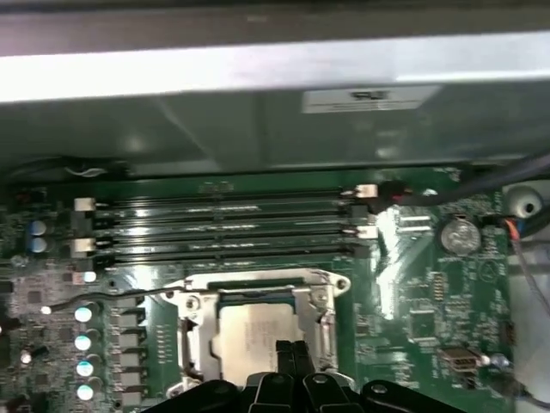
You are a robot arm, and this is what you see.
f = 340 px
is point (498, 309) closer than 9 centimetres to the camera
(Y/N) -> N
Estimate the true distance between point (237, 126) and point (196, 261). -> The distance is about 105 millimetres.
